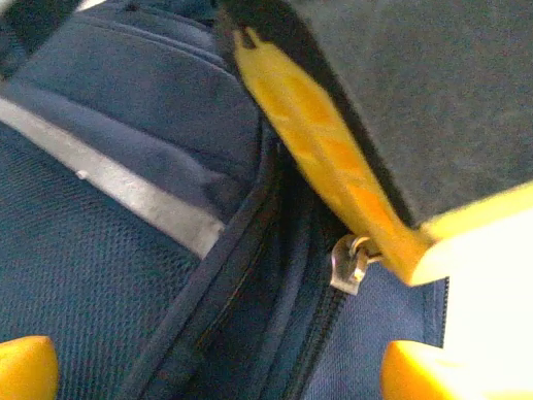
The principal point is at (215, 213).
What is the vector from the point where the gripper's fingertips close together to the metal zip slider? Camera axes: x right, y down, z forward. Unit: millimeters. (30, -24, -1)
